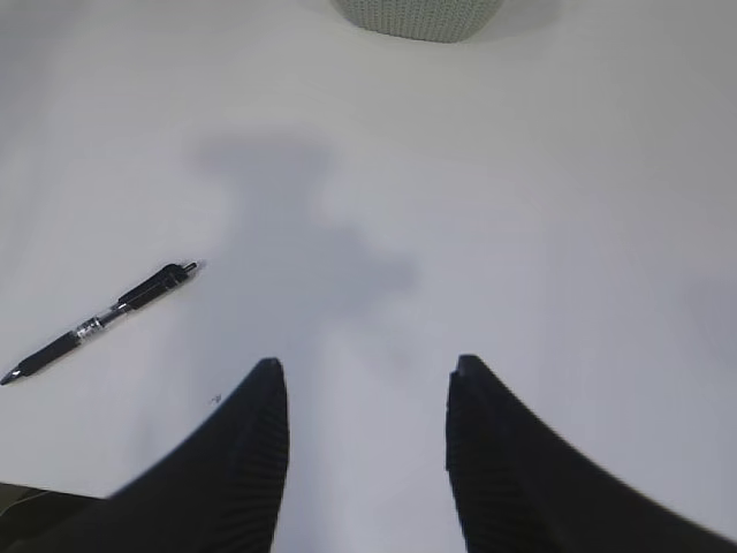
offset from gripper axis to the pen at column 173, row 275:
Left 132 mm and down 107 mm.
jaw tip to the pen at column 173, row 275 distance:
316 mm.
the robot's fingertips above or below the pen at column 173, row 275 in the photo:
Below.
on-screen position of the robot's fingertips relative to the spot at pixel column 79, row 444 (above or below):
Above.
